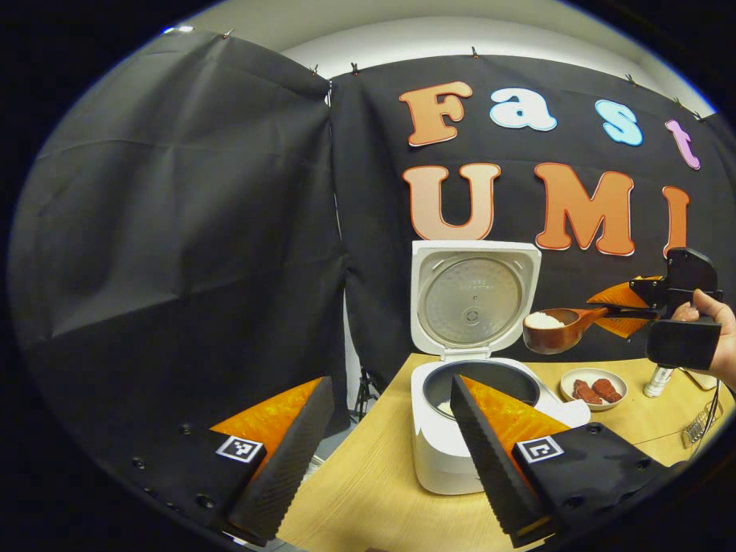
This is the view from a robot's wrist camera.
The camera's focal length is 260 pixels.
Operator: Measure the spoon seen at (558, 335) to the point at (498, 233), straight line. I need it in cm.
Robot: 59.9 cm
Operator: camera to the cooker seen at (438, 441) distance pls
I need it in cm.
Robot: Depth: 21.8 cm.
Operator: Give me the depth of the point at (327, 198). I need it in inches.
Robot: The depth is 37.1 in.
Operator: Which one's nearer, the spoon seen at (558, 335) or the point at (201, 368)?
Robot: The closer one is the spoon seen at (558, 335).
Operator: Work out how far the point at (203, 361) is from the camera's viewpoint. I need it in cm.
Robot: 53.3 cm, roughly.
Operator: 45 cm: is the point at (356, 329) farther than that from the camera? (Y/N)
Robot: Y
